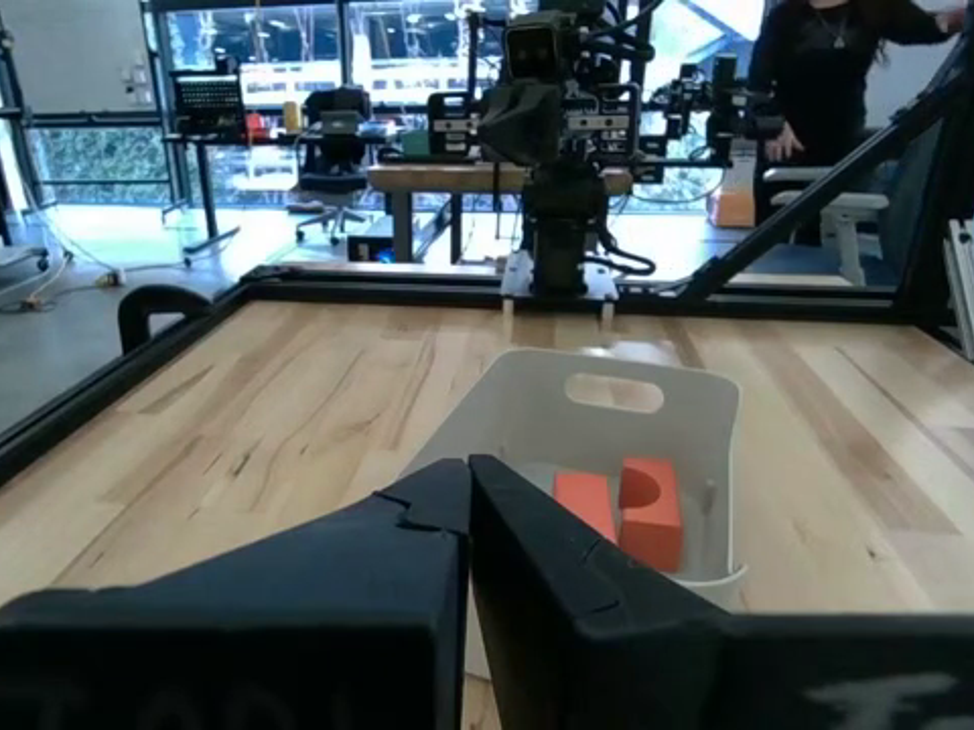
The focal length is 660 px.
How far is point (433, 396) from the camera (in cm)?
54.6
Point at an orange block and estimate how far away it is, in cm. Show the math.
Pixel: (650, 489)
Edge pixels: (622, 516), (679, 513)
Span in the image = sqrt((679 - 622)**2 + (516 - 513)**2) = 57 px
Actual span ~ 3.0 cm
Depth = focal length * actual span / span in the image = 660 * 3.0 / 57 = 34.7 cm
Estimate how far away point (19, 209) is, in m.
4.752
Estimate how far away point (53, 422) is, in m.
0.483
